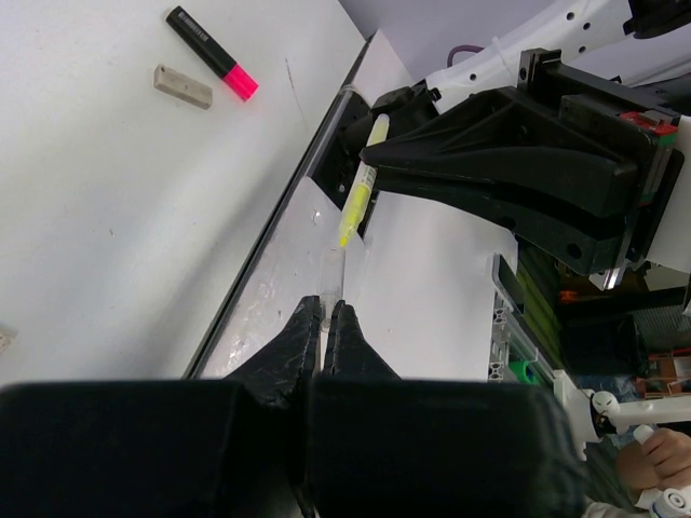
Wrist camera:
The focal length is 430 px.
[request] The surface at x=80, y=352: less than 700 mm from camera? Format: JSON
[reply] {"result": true}
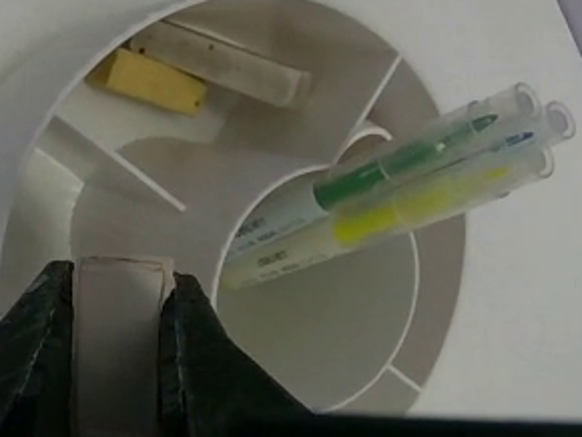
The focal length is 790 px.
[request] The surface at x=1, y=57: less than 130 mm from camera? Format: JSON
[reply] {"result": false}
